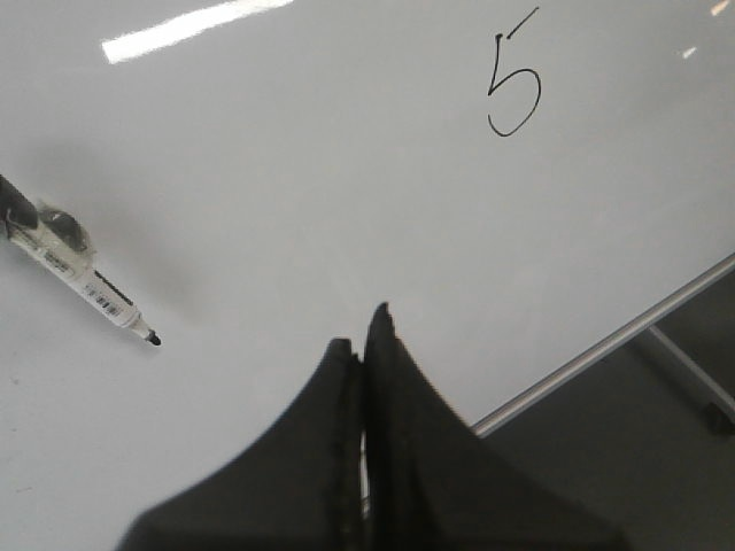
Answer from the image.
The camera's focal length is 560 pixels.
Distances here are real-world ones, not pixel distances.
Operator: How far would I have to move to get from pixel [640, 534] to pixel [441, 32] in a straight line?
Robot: 106.8 centimetres
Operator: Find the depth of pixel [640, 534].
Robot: 105.9 centimetres
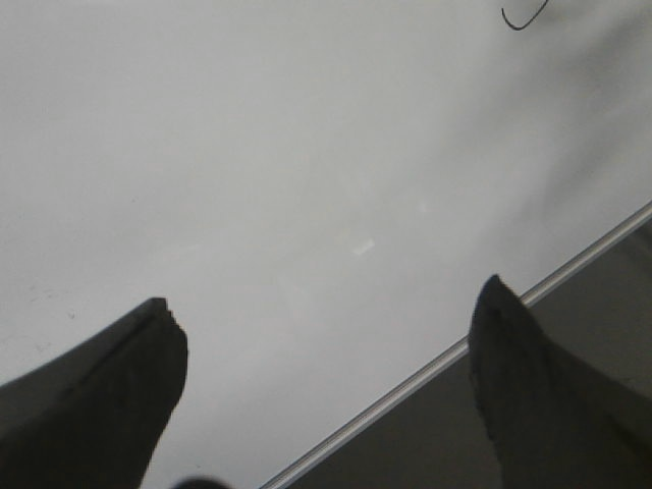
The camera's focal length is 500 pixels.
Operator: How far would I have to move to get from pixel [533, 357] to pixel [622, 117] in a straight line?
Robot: 41.3 centimetres
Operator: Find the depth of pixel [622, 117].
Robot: 42.2 centimetres
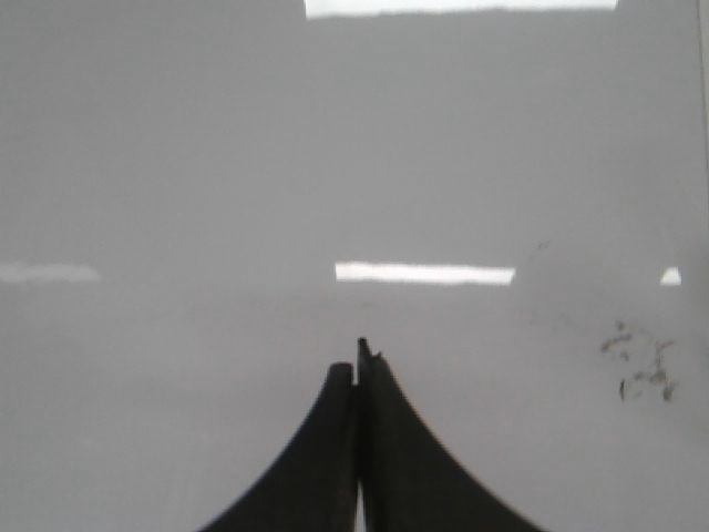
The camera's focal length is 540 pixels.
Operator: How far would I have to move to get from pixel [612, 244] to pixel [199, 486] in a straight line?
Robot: 34.9 centimetres
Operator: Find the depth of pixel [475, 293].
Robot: 40.2 centimetres
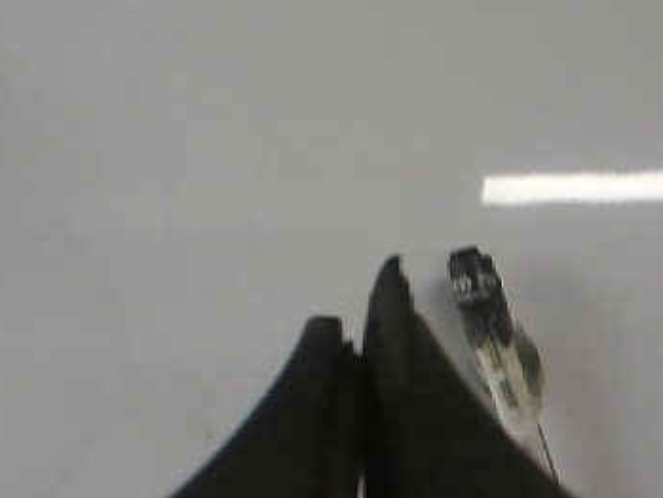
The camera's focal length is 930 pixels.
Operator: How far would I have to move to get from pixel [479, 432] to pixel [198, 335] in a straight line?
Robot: 34.2 centimetres
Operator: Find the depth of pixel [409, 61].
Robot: 41.3 centimetres
